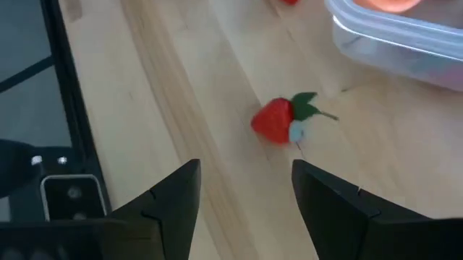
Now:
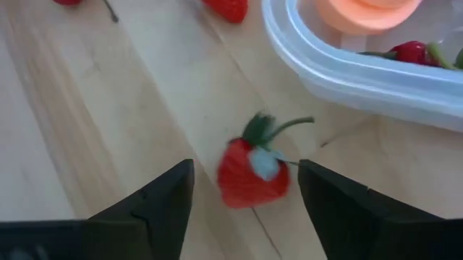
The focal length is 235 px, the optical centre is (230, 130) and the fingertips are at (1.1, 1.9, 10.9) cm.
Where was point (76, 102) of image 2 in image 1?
[170, 50]
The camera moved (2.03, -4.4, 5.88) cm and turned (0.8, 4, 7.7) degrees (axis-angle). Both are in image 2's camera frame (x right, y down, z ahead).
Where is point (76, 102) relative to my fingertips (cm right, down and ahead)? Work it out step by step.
Same point in image 1: (170, 50)
Lens distortion: small
With the camera's turn undone = (170, 50) rotated by (-0.8, -4, -7.7) degrees = (142, 62)
Disparity in x = 142 - 76 = 66 px
Pixels from centre = 142 - 230 = -88 px
Depth = (focal length * move right - pixels from centre * move ahead) / disparity = (235 * 2.03 - (-88) * 5.88) / 66 = (477.05 - (-517.44)) / 66 = 994.49 / 66 = 15.1 cm
Right of the camera = (x - centre x) * depth / focal length = (76 - 230) * 15.1 / 235 = -9.9 cm
Down from the camera = (y - centre y) * depth / focal length = (102 - 130) * 15.1 / 235 = -1.8 cm
Offset = (right, down, depth) - fingertips = (-9.9, -1.8, 15.1) - (1.1, 1.9, 10.9) = (-11.0, -3.7, 4.2) cm
Would closing now pinch that exact spot? no
